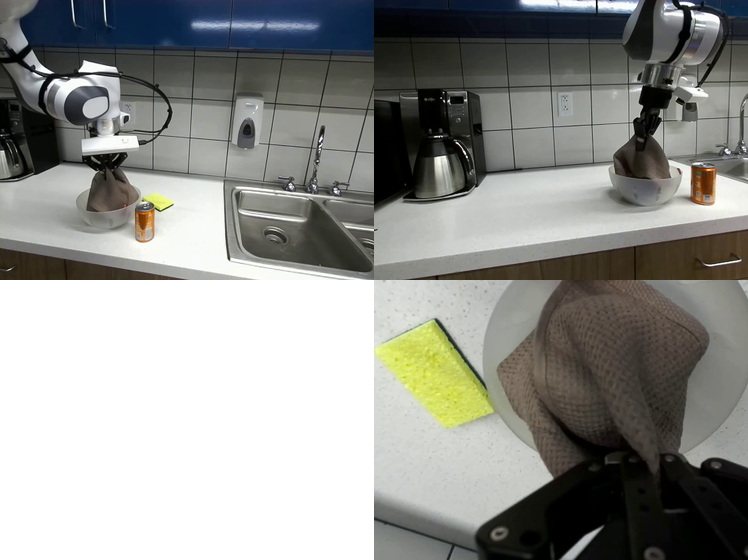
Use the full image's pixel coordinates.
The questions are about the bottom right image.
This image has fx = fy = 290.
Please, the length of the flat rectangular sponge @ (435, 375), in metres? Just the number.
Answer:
0.110
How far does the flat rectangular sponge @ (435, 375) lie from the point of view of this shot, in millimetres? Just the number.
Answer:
297
